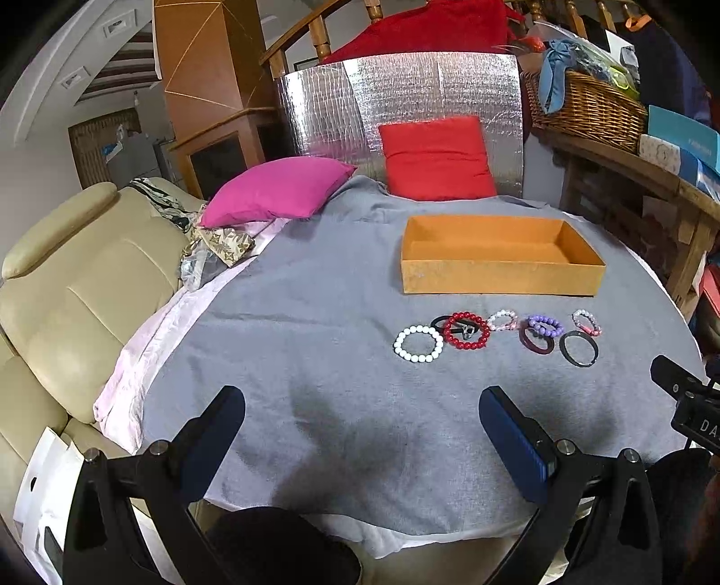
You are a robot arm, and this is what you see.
Has the empty orange box seen at (497, 274) got more than 22 cm of space between it and the camera? True or false?
true
Has the grey cloth seen at (315, 315) got more than 100 cm of space between it and the camera? True or false?
false
Has the magenta pillow seen at (275, 191) got more than 100 cm of space between it and the camera? True or false?
false
Has the red pillow seen at (436, 155) got more than 40 cm of space between it and the camera? True or false?
true
